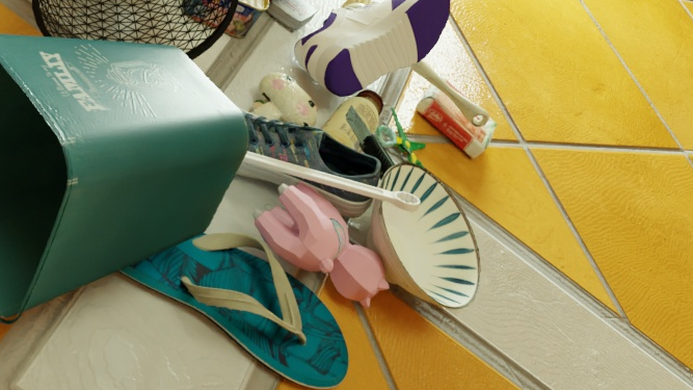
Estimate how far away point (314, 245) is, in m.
0.983
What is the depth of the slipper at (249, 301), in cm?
94.1
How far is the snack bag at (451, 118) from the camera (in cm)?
137.5
